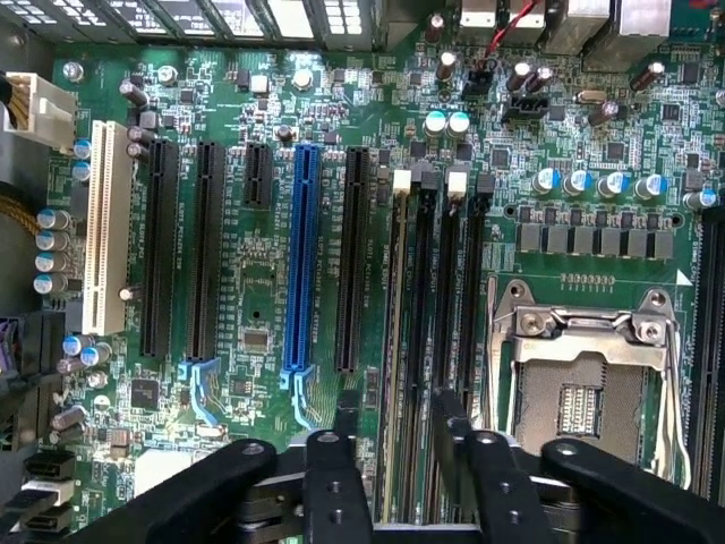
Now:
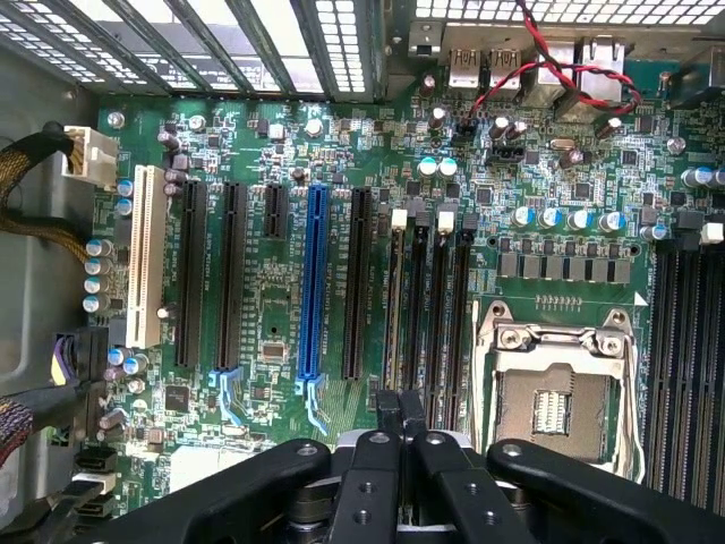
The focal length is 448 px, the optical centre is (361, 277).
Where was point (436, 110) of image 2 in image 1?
[445, 55]
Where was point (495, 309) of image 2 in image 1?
[513, 290]
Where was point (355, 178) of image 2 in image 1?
[350, 138]
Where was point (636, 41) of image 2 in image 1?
out of view
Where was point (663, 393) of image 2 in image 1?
[711, 388]
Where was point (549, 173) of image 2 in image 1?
[577, 132]
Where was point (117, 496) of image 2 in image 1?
[75, 508]
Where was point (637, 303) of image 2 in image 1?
[679, 282]
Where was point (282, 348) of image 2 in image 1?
[266, 336]
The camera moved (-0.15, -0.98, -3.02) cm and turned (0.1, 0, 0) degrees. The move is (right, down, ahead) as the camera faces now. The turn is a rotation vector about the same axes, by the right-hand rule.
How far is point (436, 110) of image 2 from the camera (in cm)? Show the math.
Same point in image 1: (445, 55)
Lens distortion: small
With the camera's turn undone = (445, 55) rotated by (-0.1, 0, 0) degrees = (445, 56)
Shift in y = 56 − 110 = -54 px
Pixels from centre = 56 − 277 = -221 px
Depth = (focal length × move down − pixels from centre × move ahead) ÷ shift = (448 × (-0.98) − (-221) × (-3.02)) ÷ (-54) = (-439.04 − 667.42) ÷ (-54) = -1106.46 ÷ (-54) = 20.5 cm
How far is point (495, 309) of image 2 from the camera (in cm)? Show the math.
Same point in image 1: (513, 290)
Lens distortion: small
With the camera's turn undone = (513, 290) rotated by (-0.1, 0, 0) degrees = (513, 291)
Shift in x = 513 − 495 = 18 px
Pixels from centre = 513 − 361 = 152 px
Depth = (focal length × move right − pixels from centre × move ahead) ÷ shift = (448 × (-0.15) − 152 × (-3.02)) ÷ 18 = (-67.2 − (-459.04)) ÷ 18 = 391.84 ÷ 18 = 21.8 cm
